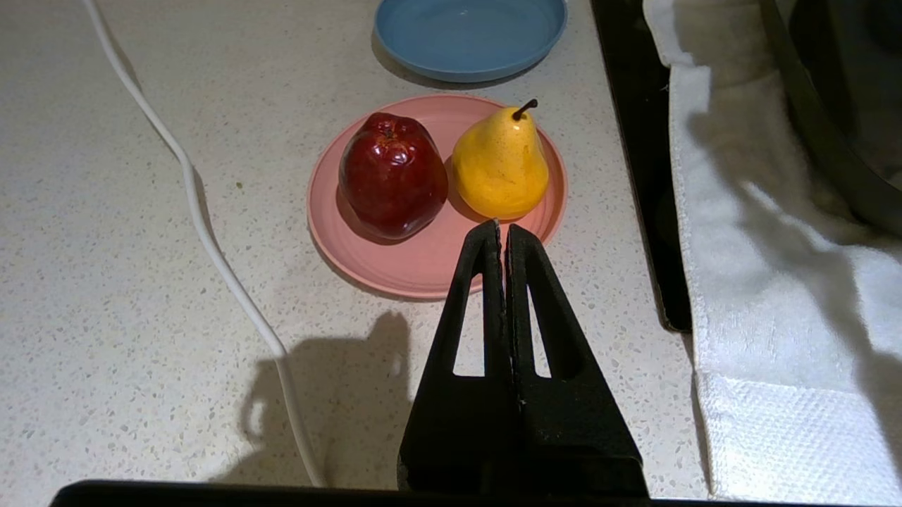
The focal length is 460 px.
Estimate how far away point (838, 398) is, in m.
0.265
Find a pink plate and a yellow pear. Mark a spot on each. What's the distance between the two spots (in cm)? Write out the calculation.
Pink plate: at (422, 261), depth ≈ 32.7 cm
Yellow pear: at (499, 170), depth ≈ 29.7 cm
Difference in the image plane ≈ 7.9 cm
Depth difference = 32.7 - 29.7 = 3.0 cm
Total distance = √(difference in the image plane² + depth difference²) = √(7.9² + 3.0²) = 8.5 cm
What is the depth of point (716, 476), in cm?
24.9
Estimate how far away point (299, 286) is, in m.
0.328
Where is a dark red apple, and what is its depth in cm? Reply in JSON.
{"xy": [390, 176], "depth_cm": 28.0}
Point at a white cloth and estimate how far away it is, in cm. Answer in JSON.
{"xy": [762, 282], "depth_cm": 30.3}
